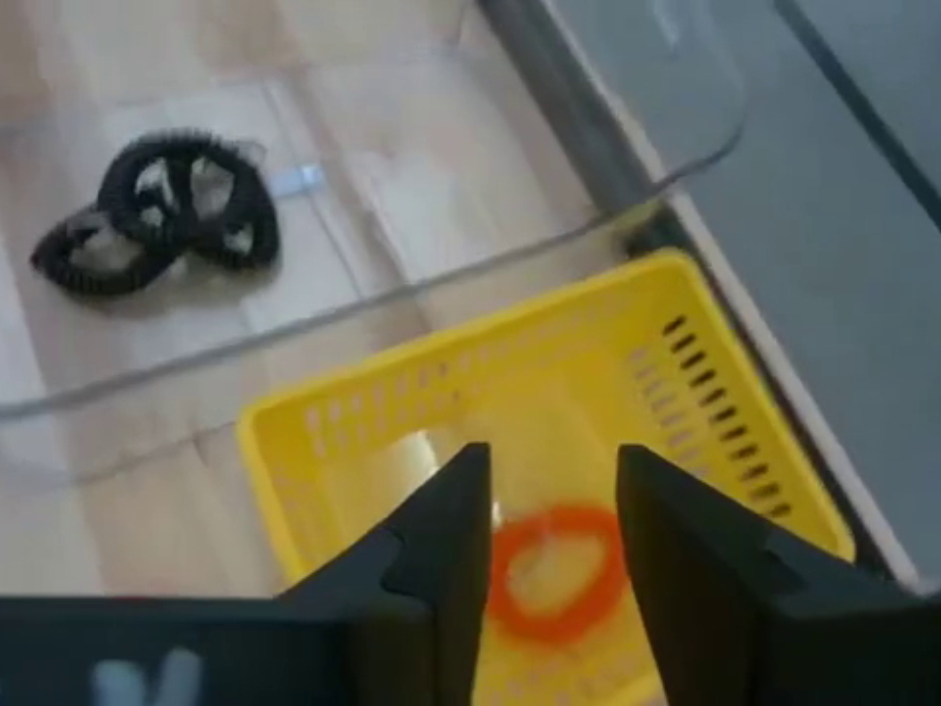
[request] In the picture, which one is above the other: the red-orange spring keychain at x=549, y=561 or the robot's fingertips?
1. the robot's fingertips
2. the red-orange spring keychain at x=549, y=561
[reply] 1
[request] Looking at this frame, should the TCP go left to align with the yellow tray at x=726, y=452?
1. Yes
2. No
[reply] 2
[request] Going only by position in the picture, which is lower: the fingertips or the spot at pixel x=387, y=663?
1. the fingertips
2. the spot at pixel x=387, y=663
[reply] 2
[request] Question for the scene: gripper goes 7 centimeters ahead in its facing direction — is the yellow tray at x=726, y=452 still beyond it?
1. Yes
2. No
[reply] 1
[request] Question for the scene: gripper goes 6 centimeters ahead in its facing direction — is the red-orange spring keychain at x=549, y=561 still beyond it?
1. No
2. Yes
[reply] 2
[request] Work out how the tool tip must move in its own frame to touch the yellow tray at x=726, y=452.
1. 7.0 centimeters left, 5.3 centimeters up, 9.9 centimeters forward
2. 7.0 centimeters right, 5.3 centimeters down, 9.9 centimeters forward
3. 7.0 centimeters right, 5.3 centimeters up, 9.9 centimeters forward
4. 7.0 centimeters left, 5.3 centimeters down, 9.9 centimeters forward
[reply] 2
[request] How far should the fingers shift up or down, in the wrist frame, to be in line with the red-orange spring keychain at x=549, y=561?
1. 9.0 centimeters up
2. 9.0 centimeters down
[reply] 2
